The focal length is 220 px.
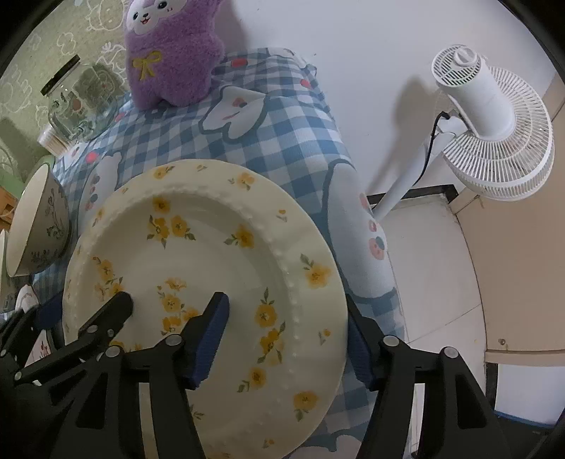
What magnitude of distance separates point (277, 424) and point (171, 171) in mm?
160

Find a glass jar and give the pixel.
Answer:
[78, 102]

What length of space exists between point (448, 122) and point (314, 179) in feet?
1.027

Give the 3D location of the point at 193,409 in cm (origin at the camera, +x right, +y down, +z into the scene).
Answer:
(-5.4, 10.4, 9.8)

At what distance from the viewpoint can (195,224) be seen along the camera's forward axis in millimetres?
131

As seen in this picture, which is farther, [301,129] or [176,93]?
[176,93]

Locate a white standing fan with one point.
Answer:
(494, 120)

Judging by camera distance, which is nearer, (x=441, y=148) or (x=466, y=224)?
(x=441, y=148)

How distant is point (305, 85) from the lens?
7.65 inches

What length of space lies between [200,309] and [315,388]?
0.083 m

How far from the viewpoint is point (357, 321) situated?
8.9 cm

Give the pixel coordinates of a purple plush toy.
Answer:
(173,57)

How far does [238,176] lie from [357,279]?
0.308 feet

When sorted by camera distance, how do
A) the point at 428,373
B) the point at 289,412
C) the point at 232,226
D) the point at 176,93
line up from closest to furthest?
the point at 428,373
the point at 289,412
the point at 232,226
the point at 176,93

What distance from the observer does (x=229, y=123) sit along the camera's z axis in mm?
172

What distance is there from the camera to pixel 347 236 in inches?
5.27

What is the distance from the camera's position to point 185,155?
16.8cm

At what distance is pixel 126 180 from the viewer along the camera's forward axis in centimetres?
17.0

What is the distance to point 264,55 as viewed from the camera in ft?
0.724

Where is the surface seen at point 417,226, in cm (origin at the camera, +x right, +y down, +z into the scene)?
(64.6, -7.7, 88.1)
